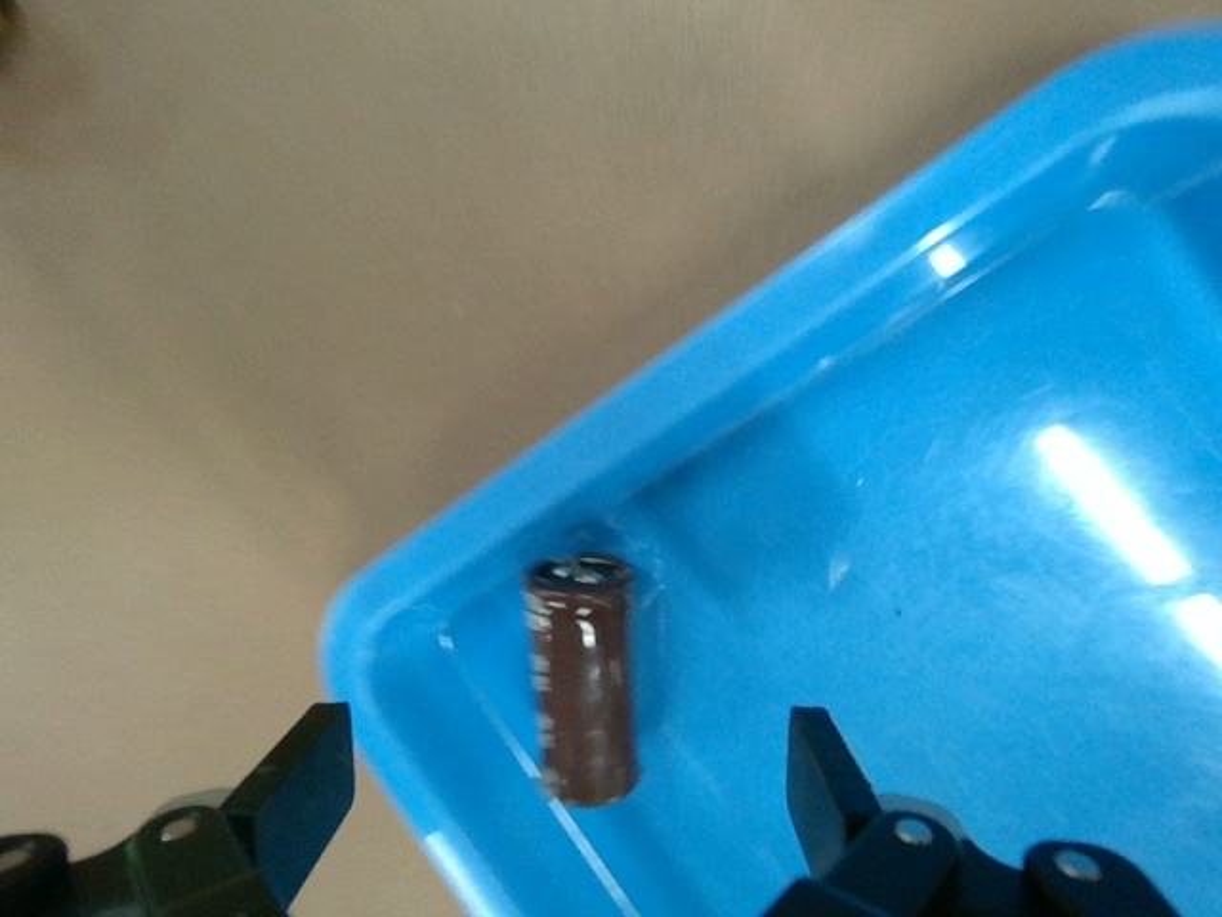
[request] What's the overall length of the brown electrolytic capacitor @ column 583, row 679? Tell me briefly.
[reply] It comes to about 0.065 m.
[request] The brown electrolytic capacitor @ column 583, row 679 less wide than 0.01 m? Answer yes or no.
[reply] No.
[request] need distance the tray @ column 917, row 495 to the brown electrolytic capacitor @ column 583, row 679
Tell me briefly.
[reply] Approximately 0.093 m.
